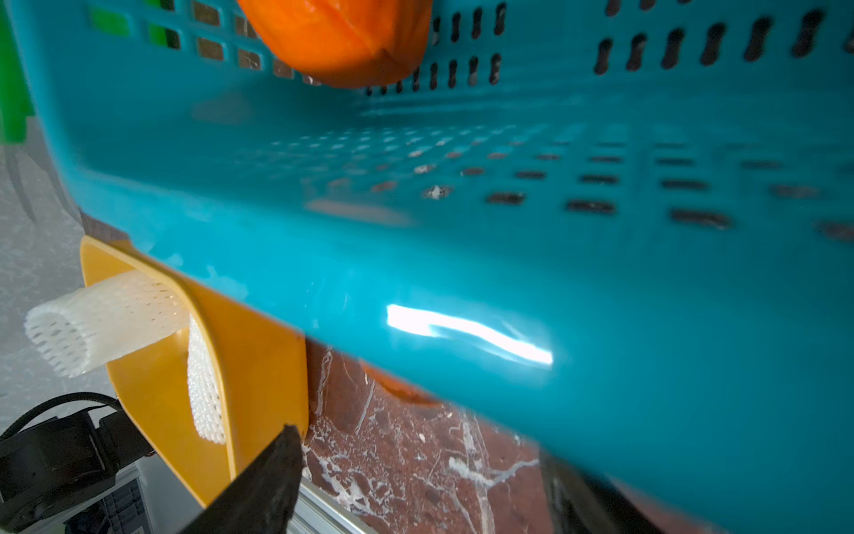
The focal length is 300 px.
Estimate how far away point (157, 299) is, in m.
0.248
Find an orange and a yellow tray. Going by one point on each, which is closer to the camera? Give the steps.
Orange: pixel (357, 43), depth ≈ 8.7 cm
Yellow tray: pixel (256, 349), depth ≈ 17.6 cm
Depths: 8.7 < 17.6
Closer to the camera: orange
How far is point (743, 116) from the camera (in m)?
0.084
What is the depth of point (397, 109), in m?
0.141
